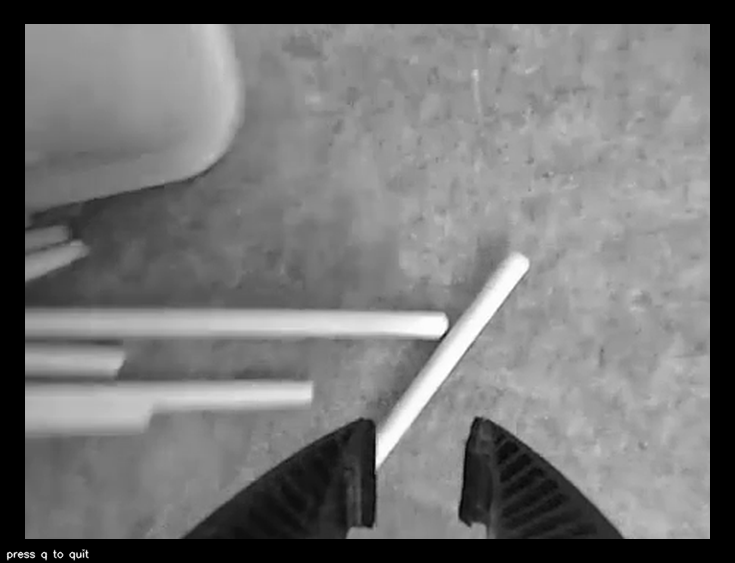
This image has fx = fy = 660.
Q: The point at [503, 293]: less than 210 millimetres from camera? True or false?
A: true
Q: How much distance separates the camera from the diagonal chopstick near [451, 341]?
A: I'd say 157 millimetres.
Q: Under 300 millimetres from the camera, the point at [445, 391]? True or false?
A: true
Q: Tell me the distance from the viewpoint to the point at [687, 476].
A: About 152 millimetres.
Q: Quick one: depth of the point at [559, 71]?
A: The depth is 150 millimetres.
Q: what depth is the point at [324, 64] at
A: Estimated at 157 millimetres.
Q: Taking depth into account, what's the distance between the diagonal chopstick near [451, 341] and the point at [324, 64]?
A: About 71 millimetres.
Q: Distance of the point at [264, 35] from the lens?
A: Depth: 158 millimetres.
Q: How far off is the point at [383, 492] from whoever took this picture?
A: About 164 millimetres from the camera.
